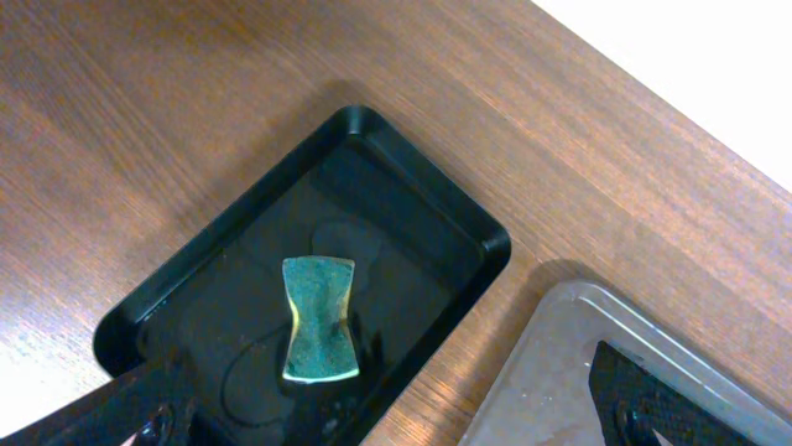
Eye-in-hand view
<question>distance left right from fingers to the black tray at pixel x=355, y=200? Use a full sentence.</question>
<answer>The side-to-side move that centers the gripper on the black tray at pixel x=355, y=200 is 37 millimetres to the left.</answer>
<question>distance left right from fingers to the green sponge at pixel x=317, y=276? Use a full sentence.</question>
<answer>The side-to-side move that centers the gripper on the green sponge is 60 millimetres to the left.</answer>
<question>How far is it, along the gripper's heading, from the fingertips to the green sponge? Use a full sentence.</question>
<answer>In the gripper's forward direction, the gap from the tips to the green sponge measures 185 millimetres.</answer>
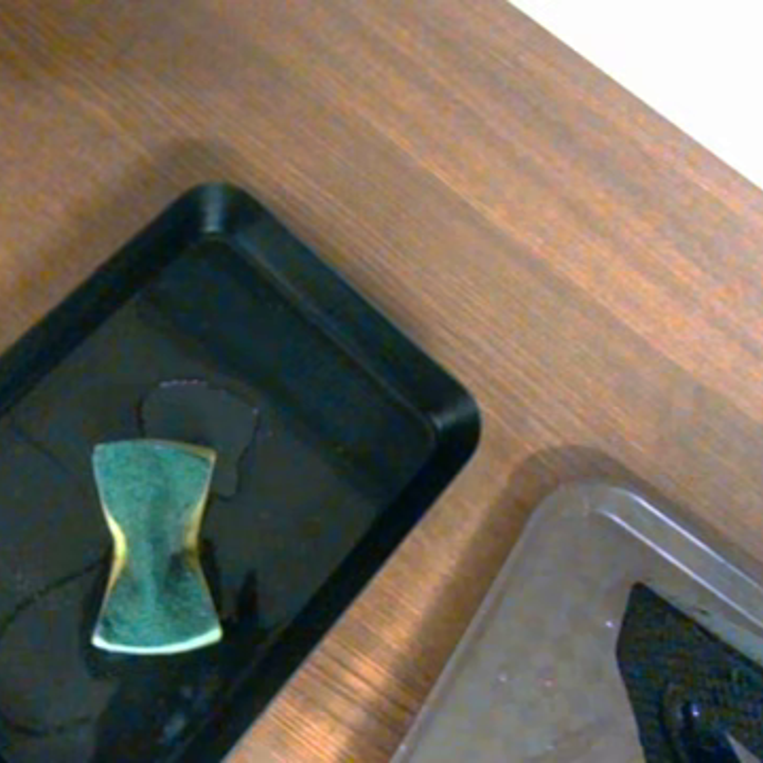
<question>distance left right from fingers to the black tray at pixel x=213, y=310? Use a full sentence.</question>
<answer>The side-to-side move that centers the gripper on the black tray is 40 millimetres to the left.</answer>
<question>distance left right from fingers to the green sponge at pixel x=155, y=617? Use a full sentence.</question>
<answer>The side-to-side move that centers the gripper on the green sponge is 56 millimetres to the left.</answer>
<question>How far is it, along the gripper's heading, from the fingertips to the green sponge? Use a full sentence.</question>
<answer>In the gripper's forward direction, the gap from the tips to the green sponge measures 148 millimetres.</answer>
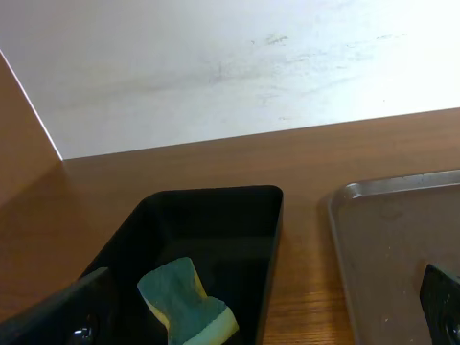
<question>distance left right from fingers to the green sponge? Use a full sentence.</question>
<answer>The side-to-side move that centers the gripper on the green sponge is 59 millimetres to the left.</answer>
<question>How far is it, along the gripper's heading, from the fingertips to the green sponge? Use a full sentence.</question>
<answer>In the gripper's forward direction, the gap from the tips to the green sponge measures 103 millimetres.</answer>
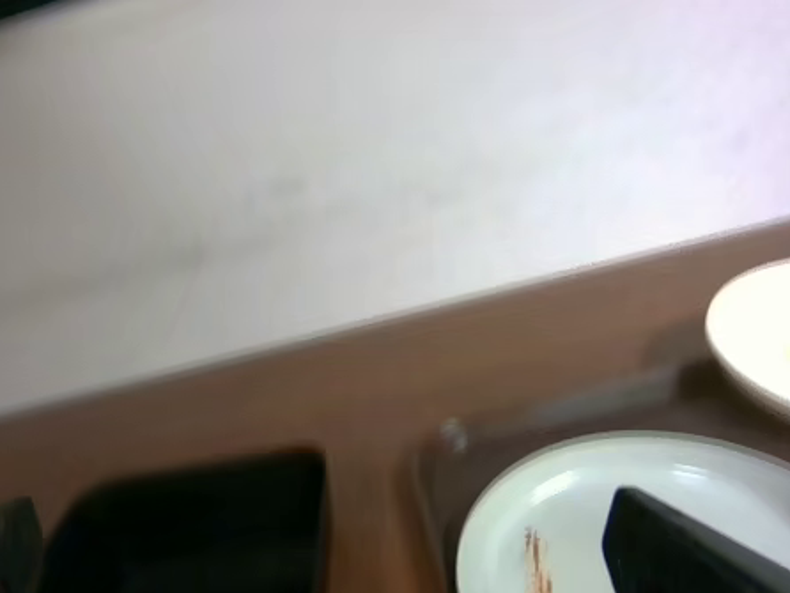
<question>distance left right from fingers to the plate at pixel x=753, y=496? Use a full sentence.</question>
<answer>The side-to-side move that centers the gripper on the plate at pixel x=753, y=496 is 224 millimetres to the right.</answer>
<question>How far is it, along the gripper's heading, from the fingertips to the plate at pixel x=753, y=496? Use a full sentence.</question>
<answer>In the gripper's forward direction, the gap from the tips to the plate at pixel x=753, y=496 measures 157 millimetres.</answer>
